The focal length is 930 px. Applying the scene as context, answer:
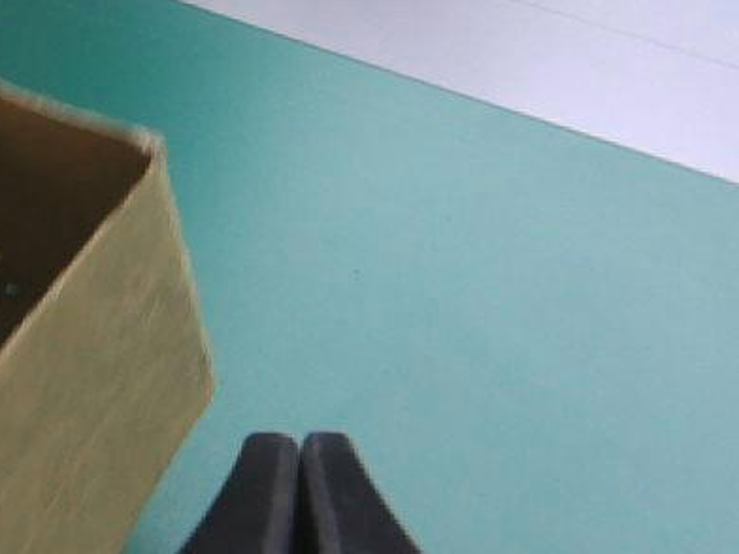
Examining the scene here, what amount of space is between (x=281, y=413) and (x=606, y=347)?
21.1 cm

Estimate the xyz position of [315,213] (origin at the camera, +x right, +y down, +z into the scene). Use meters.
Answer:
(-0.035, -0.041, 0.602)

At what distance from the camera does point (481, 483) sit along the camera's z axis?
0.50 metres

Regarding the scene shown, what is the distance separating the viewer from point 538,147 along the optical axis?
2.312ft

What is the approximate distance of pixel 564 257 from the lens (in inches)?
24.81

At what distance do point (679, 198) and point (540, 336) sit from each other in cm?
19.6

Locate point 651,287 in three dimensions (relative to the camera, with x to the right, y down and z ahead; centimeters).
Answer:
(18.3, 0.6, 63.0)

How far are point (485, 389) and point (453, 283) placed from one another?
8.0 centimetres

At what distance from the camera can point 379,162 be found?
0.65 m

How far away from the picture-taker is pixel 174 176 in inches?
23.47

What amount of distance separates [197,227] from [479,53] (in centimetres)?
159.8

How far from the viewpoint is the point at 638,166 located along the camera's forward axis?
71.6 centimetres

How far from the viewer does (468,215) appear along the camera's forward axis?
0.64m

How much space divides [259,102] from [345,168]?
0.09 meters

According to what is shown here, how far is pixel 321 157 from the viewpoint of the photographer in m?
0.64

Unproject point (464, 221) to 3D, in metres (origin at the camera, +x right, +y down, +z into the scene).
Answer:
(0.063, -0.037, 0.632)

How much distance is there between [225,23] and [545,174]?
272 mm

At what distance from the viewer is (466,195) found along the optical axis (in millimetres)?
650
